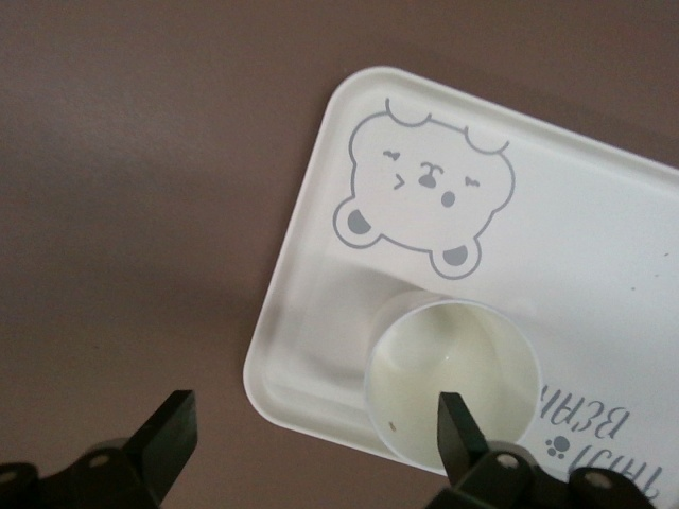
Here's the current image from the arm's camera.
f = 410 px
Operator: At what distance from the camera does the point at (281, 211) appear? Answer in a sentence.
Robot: The distance between the lens and the point at (281, 211) is 25.0 centimeters.
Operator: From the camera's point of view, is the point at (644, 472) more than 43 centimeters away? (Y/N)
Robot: N
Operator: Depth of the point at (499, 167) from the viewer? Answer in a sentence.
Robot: The point at (499, 167) appears at a camera distance of 24.6 centimeters.
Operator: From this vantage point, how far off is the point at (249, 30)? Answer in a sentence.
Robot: The distance between the lens and the point at (249, 30) is 24.1 centimeters.
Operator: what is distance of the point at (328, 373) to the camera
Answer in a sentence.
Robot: The distance from the camera to the point at (328, 373) is 25.5 centimeters.
